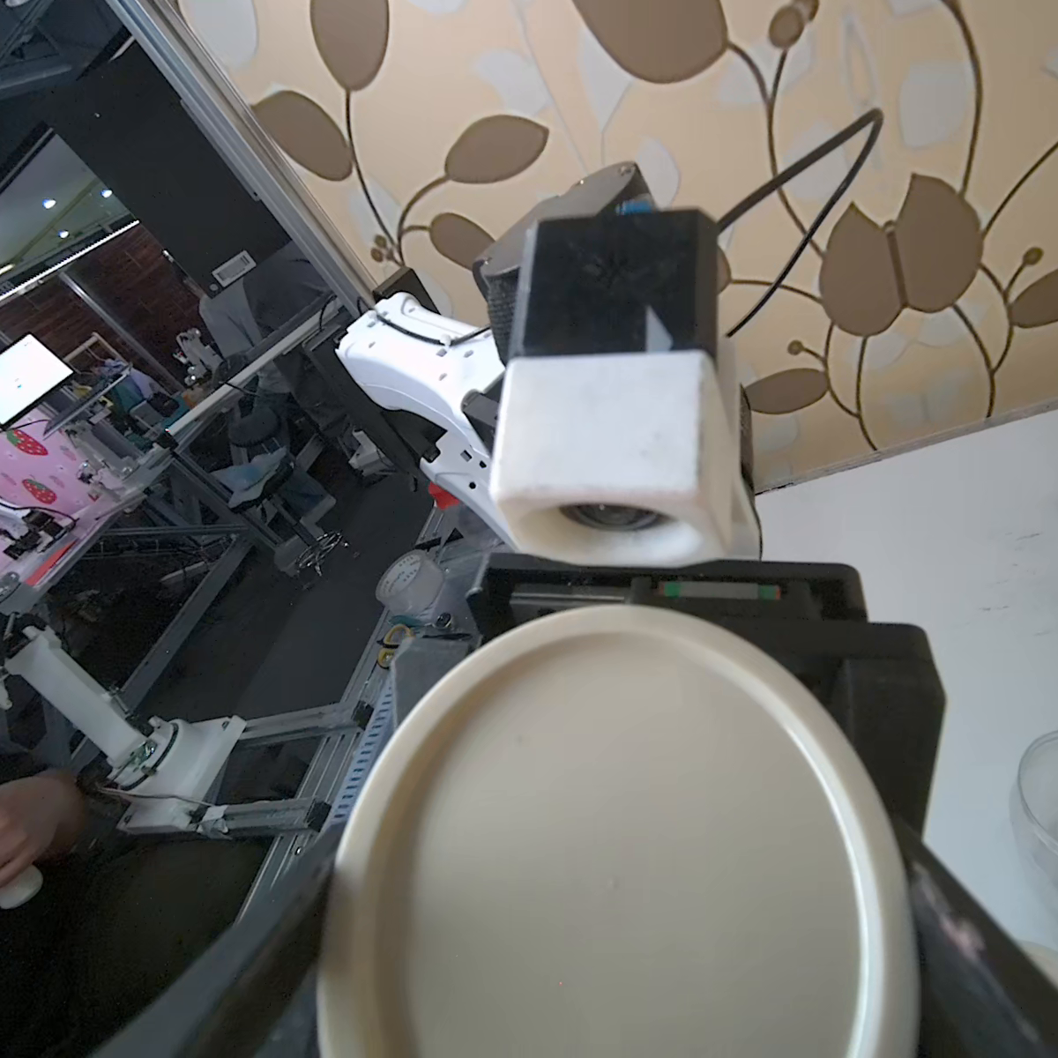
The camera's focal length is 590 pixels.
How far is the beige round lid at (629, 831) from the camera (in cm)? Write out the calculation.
True size ≈ 8.1 cm
Edge pixels: (346, 831), (891, 831)
Size in the image = 891 - 346 = 545 px
Distance from the camera = focal length × true size / size in the image = 590 × 8.1 / 545 = 8.8 cm
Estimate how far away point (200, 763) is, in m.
0.977
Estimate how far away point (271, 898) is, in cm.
7.5
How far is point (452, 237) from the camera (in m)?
0.671
